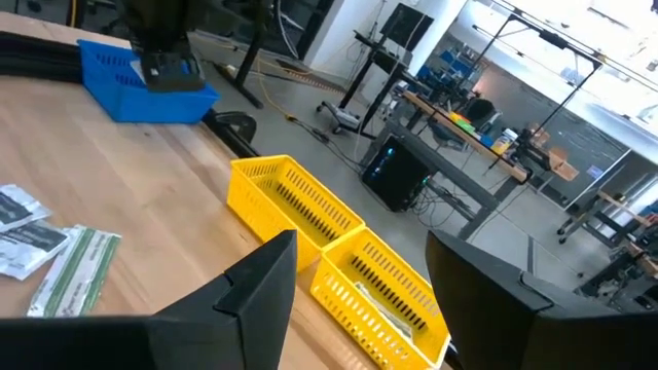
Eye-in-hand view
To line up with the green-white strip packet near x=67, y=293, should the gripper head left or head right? left
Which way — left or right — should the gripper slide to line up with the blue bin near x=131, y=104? left
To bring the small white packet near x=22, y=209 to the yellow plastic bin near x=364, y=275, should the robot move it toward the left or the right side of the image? right
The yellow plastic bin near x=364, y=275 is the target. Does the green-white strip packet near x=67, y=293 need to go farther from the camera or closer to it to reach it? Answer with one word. farther
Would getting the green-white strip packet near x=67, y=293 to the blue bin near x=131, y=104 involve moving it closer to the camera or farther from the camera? farther
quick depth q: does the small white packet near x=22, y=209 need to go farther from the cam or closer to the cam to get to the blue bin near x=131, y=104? farther
